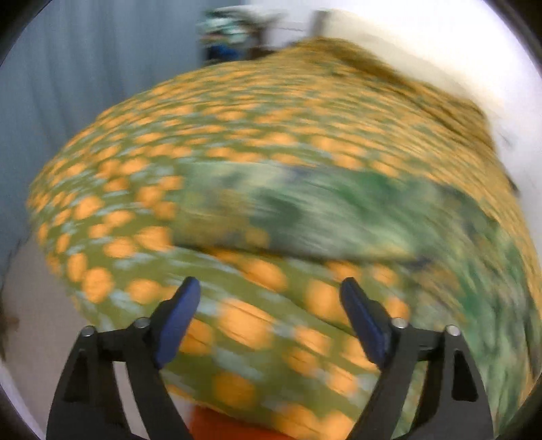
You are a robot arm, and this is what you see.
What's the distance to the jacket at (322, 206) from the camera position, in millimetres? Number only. 274
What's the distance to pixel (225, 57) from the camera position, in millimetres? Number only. 1351
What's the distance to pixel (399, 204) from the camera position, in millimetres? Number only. 313
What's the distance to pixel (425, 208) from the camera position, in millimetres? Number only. 293
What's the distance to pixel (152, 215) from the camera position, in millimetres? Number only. 276
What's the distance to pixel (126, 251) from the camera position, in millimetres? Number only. 212
